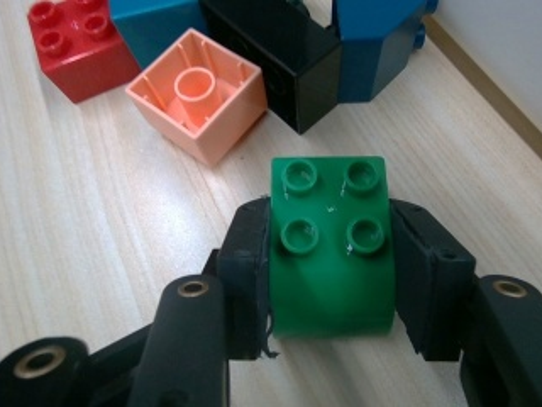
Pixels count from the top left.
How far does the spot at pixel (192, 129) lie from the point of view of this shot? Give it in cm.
12.4 centimetres.
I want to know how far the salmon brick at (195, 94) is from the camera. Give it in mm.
125 millimetres.
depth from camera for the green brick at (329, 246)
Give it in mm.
89 millimetres.
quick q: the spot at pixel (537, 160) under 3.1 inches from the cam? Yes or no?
No.
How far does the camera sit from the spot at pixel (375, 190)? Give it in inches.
3.6 inches.
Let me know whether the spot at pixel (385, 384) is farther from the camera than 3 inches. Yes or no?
Yes.
